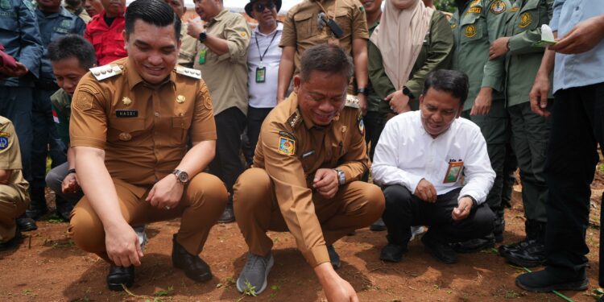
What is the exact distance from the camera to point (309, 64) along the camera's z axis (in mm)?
2555

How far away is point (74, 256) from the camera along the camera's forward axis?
330 centimetres

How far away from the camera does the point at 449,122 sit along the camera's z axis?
3117mm

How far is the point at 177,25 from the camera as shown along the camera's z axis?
2711 mm

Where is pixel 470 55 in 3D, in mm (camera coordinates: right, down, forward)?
(1313, -739, 3668)

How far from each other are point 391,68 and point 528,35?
3.57 ft

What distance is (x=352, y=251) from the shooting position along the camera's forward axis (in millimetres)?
3281

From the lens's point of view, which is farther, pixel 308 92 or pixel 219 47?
pixel 219 47

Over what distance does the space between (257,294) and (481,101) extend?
6.80 ft

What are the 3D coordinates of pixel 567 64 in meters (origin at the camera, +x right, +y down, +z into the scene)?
(1.38, -0.45, 2.45)

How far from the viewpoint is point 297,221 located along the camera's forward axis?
2.28m

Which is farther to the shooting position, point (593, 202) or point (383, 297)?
point (593, 202)

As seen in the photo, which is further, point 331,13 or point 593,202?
point 593,202

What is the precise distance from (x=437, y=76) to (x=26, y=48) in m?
3.62

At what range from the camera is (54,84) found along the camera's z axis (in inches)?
175

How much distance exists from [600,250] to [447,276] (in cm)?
87

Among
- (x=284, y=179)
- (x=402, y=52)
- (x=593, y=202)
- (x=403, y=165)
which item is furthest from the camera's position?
(x=593, y=202)

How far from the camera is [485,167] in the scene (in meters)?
3.10

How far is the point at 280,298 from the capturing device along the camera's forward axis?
2564 mm

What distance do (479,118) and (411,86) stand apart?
0.57 metres

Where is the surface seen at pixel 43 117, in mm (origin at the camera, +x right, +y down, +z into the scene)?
(-2467, -315, 4492)

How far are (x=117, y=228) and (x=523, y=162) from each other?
8.56 ft

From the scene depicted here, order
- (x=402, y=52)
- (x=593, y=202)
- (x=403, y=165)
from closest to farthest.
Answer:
(x=403, y=165)
(x=402, y=52)
(x=593, y=202)
